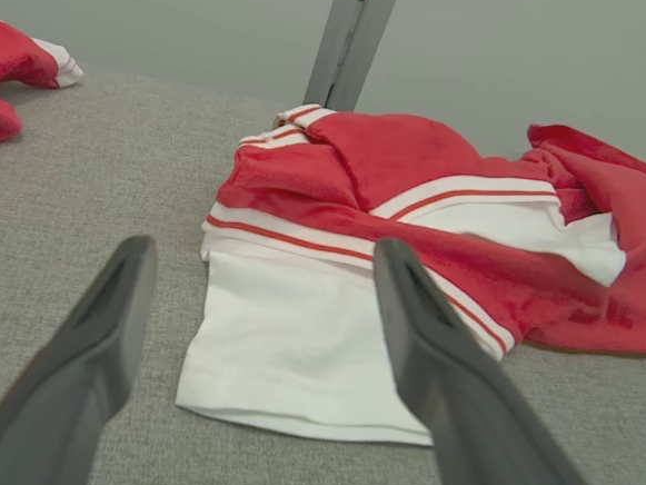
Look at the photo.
whether the point at x=102, y=148 is farther from the viewer than the point at x=548, y=118
Answer in JSON.

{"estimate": false}

how far away is the point at x=623, y=479 from the camera in this shot
In cm, please. Answer in JSON.

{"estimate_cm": 23.8}

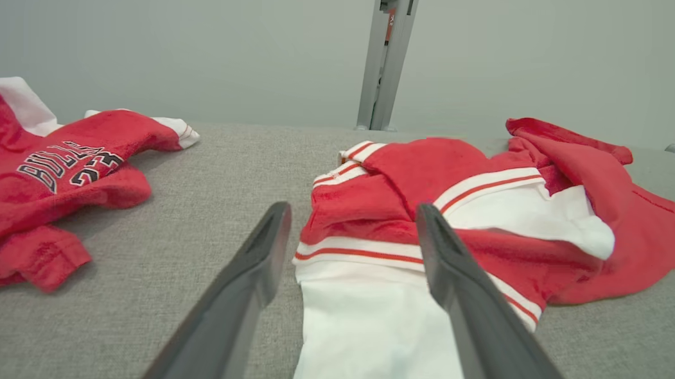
whether the point at x=6, y=29 is farther from the viewer than the point at x=313, y=303
Answer in JSON.

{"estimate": true}

how far away is the point at x=51, y=81 from the camera in this shot
In cm, please. Answer in JSON.

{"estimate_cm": 54.2}

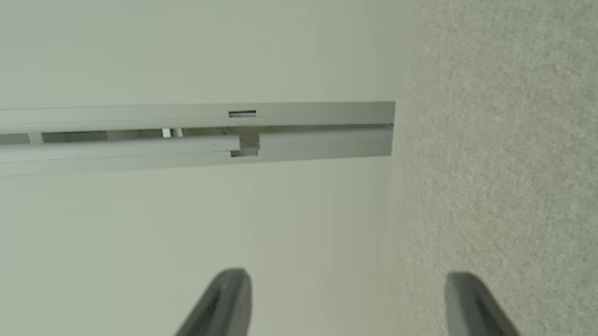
how far away is the point at x=200, y=244 from the camera in this shot
In cm, please. Answer in JSON.

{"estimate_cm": 80.2}

